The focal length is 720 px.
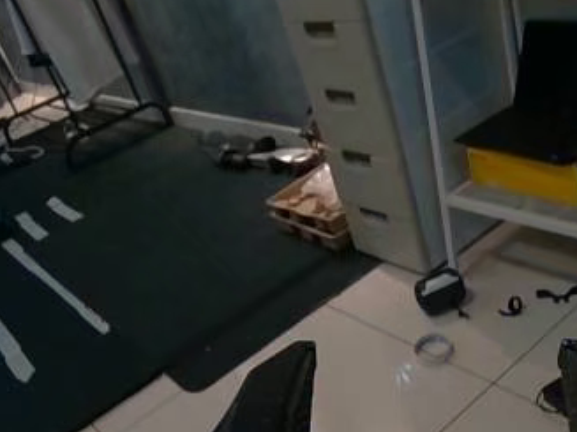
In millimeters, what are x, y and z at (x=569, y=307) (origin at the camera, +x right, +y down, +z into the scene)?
(548, 176, 1337)

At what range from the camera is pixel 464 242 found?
1.574 m

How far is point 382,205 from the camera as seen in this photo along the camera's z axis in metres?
1.562

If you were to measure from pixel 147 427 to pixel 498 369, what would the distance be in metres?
0.686

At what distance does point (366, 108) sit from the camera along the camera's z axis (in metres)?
1.424

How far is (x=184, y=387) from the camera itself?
148.3 centimetres

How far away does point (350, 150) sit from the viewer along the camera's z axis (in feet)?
5.083

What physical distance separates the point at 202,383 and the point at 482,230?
71.3 centimetres

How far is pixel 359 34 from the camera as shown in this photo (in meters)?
1.325

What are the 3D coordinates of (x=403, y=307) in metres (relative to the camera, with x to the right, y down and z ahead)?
(0.248, 0.195, 1.506)

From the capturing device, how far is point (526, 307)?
1378 mm

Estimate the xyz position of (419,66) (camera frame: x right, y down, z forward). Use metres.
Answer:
(0.256, -0.289, 1.385)

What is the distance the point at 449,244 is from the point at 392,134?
0.269 metres

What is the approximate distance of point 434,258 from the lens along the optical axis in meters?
1.560

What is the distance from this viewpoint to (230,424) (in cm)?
8.4
